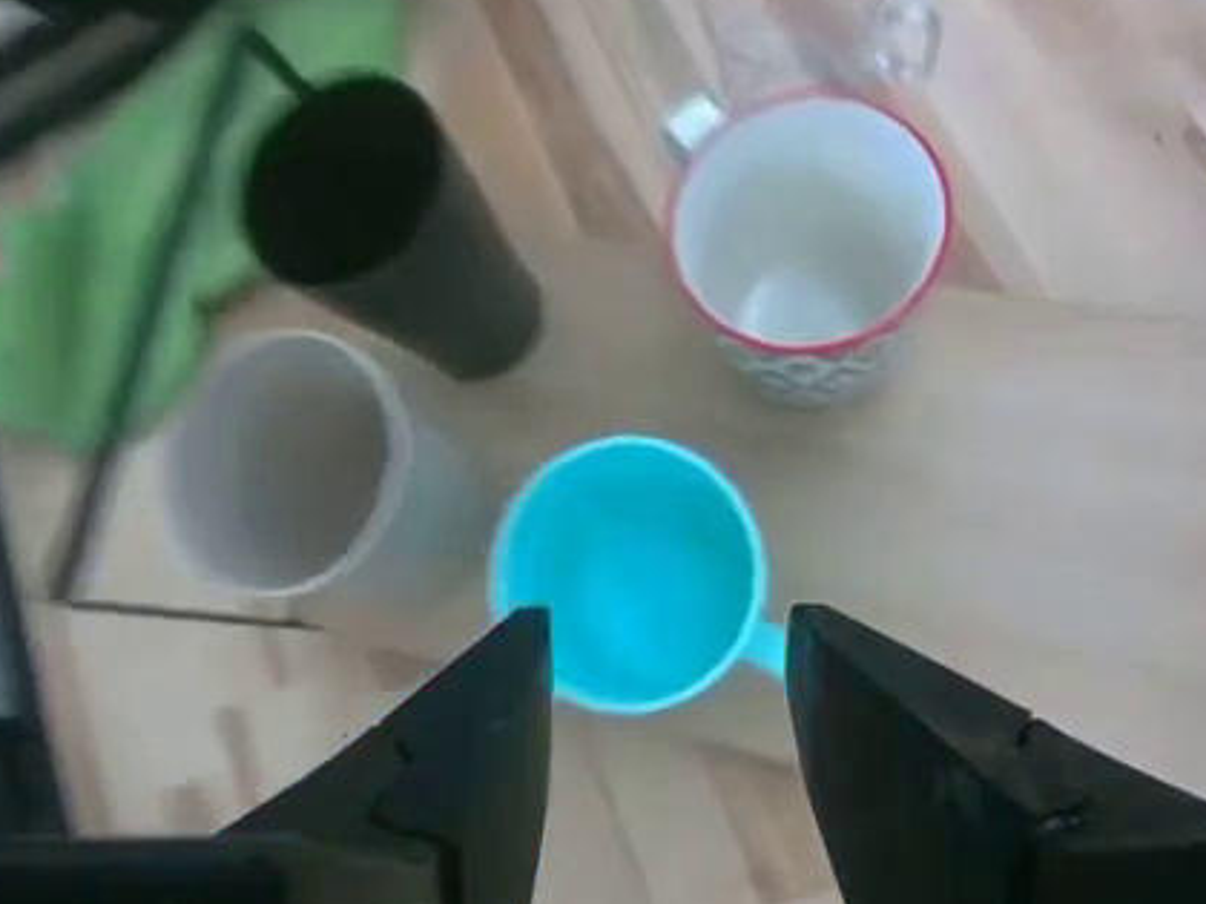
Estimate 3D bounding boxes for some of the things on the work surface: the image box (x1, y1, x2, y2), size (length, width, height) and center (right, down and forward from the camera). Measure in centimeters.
- black cup: [244, 77, 540, 379], [7.8, 7.4, 13.2], [-7.1, -7.4, 36.1] cm
- white cup: [164, 333, 488, 603], [8.5, 8.4, 12.3], [-8.9, 1.6, 35.0] cm
- white cup: [666, 89, 950, 405], [9.6, 8.5, 10.5], [7.3, -6.3, 33.6] cm

